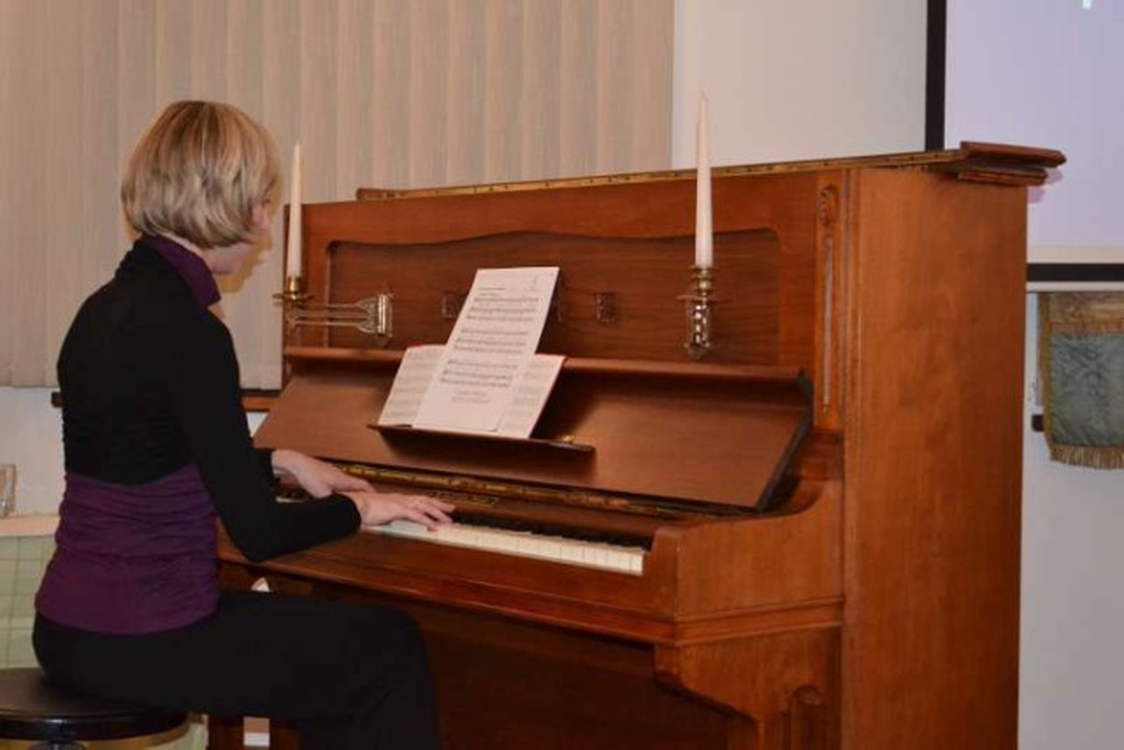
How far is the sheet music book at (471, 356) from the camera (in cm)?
301.8
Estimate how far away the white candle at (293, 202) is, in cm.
339.1
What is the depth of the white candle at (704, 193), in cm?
261.5
